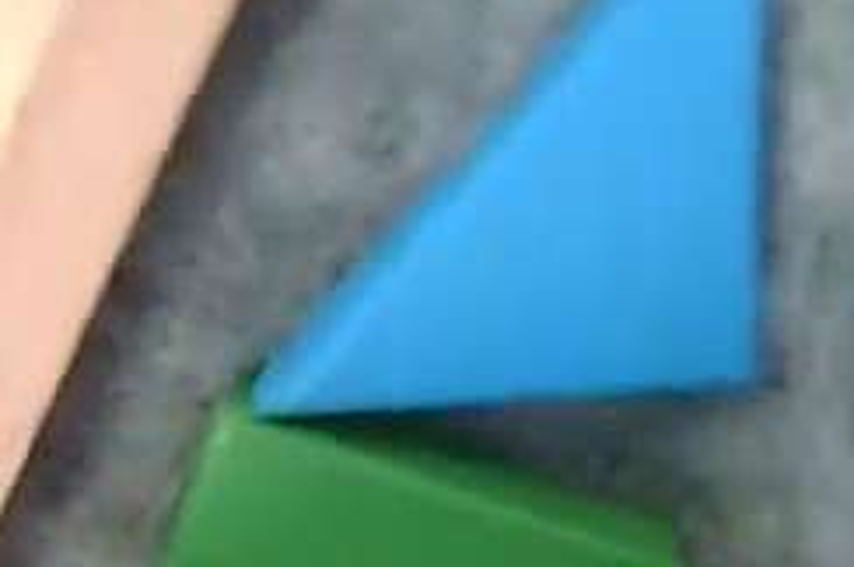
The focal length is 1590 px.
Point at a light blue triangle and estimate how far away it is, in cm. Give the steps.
Pixel: (579, 264)
Opposite edges: (495, 119), (759, 354)
Span in pixels = sqrt((759 - 495)**2 + (354 - 119)**2) = 353 px
Physical span ~ 2.4 cm
Depth = focal length * physical span / span in pixels = 1590 * 2.4 / 353 = 10.8 cm
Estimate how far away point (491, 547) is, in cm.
11.4
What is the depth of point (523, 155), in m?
0.105
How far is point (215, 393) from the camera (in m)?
0.120
